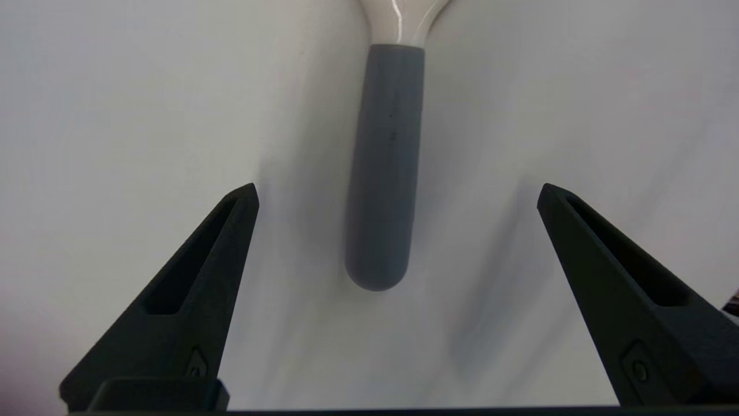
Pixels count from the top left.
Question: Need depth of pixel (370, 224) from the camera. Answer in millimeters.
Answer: 126 mm.

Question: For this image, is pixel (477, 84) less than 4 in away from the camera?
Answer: No.

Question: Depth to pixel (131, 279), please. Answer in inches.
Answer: 5.8 in.

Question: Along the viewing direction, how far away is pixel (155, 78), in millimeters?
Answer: 122 mm.

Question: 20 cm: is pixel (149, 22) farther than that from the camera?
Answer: No.

